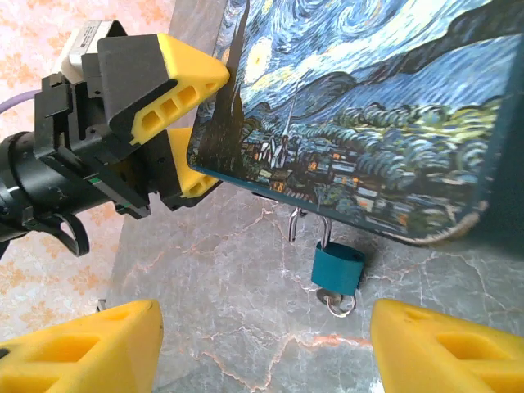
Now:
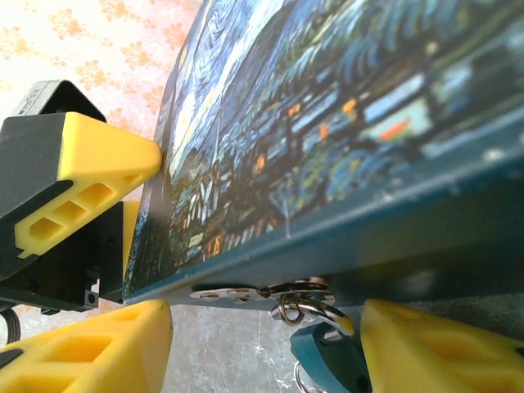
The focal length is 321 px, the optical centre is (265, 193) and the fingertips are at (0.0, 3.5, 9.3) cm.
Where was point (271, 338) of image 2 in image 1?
[295, 261]
